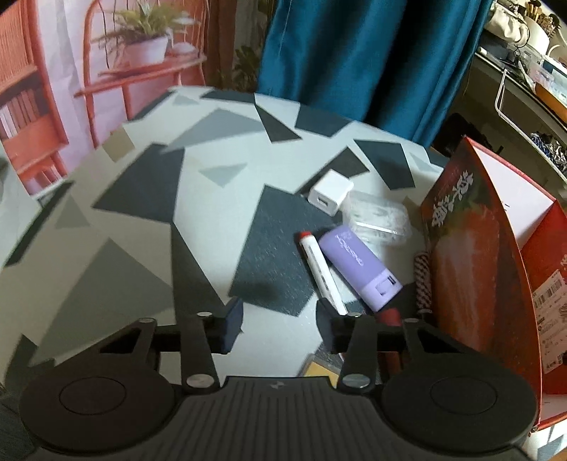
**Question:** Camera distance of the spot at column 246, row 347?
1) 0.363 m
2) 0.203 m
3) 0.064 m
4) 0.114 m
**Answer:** 2)

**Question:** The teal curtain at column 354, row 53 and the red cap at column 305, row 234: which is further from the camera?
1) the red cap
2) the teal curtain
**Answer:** 2)

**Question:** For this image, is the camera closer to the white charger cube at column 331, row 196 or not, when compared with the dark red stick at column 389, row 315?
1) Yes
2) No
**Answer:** 2)

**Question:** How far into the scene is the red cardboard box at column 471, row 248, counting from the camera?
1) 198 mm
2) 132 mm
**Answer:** 1)

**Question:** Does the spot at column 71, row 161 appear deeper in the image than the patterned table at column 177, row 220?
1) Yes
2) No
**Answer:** 1)

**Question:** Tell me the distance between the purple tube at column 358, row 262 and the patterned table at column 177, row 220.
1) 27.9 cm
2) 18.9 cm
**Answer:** 2)

